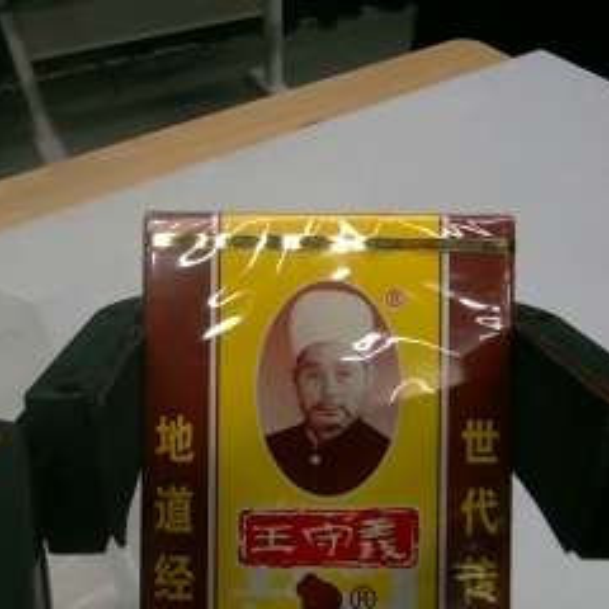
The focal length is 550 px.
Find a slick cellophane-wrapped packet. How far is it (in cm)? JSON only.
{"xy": [328, 320], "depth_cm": 8.8}
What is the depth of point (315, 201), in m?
0.380
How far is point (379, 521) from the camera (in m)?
0.086
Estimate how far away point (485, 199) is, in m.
0.379
